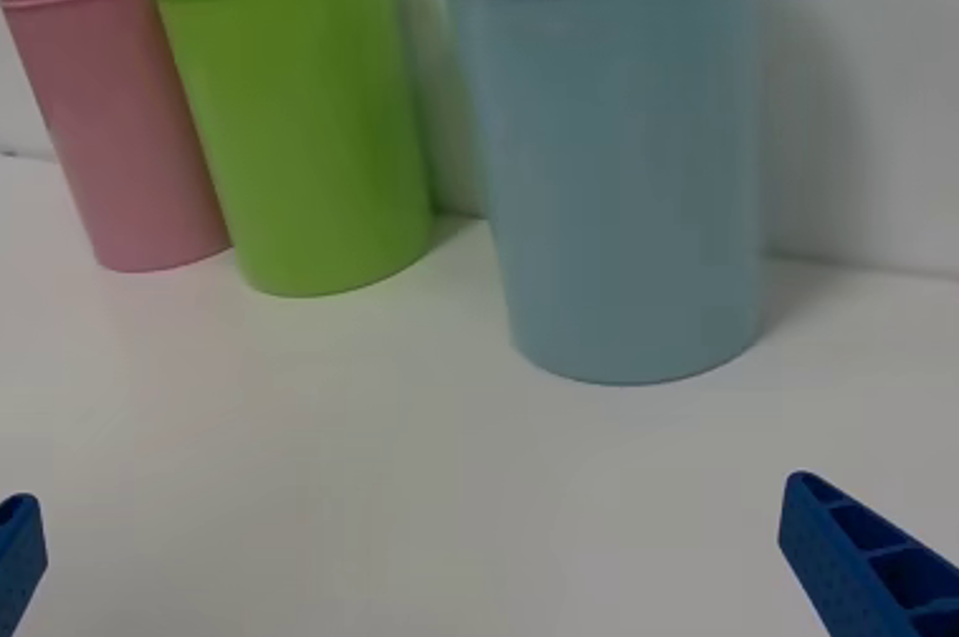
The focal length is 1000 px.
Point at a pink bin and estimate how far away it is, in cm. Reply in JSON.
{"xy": [102, 69], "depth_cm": 69.9}
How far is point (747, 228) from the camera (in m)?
0.52
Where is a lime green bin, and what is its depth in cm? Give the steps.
Location: (297, 87)
Edges: (204, 141), (408, 91)
Size in the image = sqrt((408 - 204)^2 + (141 - 91)^2) = 210 px
True size: about 14.1 cm
Depth = focal length * true size / size in the image = 1000 * 14.1 / 210 = 67.1 cm
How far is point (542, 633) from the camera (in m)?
0.39
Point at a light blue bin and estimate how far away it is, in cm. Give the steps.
Location: (618, 104)
Edges: (483, 167), (757, 133)
Size in the image = sqrt((757 - 483)^2 + (167 - 133)^2) = 276 px
True size: about 13.9 cm
Depth = focal length * true size / size in the image = 1000 * 13.9 / 276 = 50.4 cm
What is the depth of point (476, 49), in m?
0.49
